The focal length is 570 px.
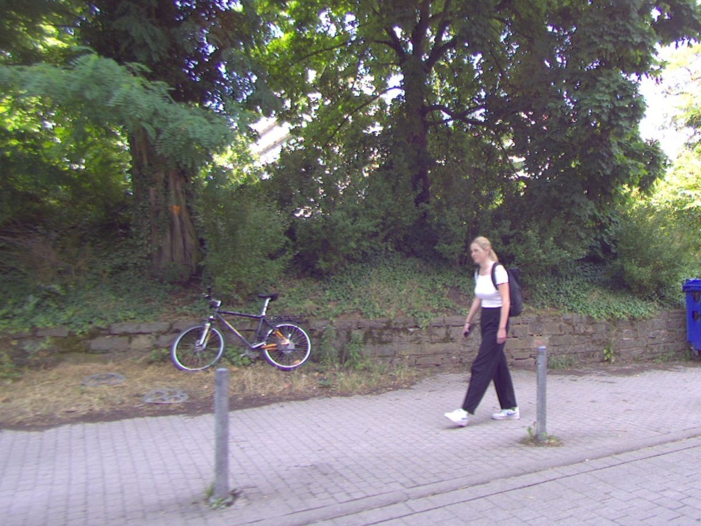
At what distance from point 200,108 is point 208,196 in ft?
4.55

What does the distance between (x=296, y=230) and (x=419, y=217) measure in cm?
321

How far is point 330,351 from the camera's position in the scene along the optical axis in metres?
7.63

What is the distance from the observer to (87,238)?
867cm

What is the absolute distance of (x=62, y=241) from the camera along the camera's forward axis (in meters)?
8.67

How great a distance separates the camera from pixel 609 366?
25.6 ft

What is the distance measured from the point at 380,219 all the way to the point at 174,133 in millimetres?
4439

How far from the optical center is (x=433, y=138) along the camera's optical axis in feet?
47.5

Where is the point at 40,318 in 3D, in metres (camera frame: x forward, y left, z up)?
(7.14, 3.58, -0.62)

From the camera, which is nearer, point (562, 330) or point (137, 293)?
point (137, 293)

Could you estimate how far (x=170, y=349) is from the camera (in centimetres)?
710

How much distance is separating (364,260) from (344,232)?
0.75 m

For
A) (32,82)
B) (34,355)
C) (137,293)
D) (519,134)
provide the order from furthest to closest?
(519,134)
(137,293)
(34,355)
(32,82)

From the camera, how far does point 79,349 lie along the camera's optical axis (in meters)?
7.12

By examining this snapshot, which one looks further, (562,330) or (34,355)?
(562,330)

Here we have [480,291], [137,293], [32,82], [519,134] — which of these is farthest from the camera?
[519,134]

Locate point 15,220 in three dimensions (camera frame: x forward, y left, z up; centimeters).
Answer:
(902, 486, 59)

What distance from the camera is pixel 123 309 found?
24.3ft

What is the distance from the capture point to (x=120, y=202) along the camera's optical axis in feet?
31.4

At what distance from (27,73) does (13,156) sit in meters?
3.32

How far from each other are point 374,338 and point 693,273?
217 inches

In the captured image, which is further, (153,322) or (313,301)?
(313,301)

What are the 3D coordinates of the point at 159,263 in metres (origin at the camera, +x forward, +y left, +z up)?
(8.44, 2.66, 0.00)
